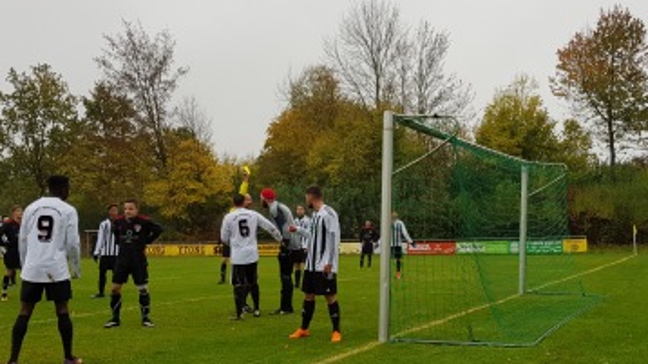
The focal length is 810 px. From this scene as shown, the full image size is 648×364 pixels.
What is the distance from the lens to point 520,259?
1657 cm

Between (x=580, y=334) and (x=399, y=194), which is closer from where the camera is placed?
(x=580, y=334)

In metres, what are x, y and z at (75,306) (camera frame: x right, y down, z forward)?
(-4.79, 2.42, 16.04)

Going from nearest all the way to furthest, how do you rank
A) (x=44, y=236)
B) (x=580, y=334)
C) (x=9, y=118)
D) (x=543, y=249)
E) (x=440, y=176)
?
(x=44, y=236) < (x=580, y=334) < (x=440, y=176) < (x=543, y=249) < (x=9, y=118)

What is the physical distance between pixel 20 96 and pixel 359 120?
25844mm

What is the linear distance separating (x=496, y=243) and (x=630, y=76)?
38.2 meters

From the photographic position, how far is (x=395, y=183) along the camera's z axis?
1224 cm

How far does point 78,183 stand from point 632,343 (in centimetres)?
5163

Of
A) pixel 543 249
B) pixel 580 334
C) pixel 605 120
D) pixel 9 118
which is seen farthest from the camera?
pixel 9 118

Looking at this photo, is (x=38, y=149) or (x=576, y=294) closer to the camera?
(x=576, y=294)

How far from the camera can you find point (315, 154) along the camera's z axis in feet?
175

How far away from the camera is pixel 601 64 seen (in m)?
49.0

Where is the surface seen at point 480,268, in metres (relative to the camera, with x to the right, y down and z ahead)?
(2.20, 1.22, 11.29)

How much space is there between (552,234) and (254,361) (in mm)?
11770

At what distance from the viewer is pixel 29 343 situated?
426 inches

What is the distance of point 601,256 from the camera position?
116 feet

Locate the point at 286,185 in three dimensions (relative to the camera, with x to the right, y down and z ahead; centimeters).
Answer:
(-245, 25, 5454)

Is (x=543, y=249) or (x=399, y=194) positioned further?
(x=543, y=249)

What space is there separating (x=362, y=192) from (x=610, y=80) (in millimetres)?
16999

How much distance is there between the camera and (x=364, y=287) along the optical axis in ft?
65.5

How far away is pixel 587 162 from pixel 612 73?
18.8 feet

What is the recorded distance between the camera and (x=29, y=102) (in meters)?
60.3

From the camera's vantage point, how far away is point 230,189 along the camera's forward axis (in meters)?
55.1
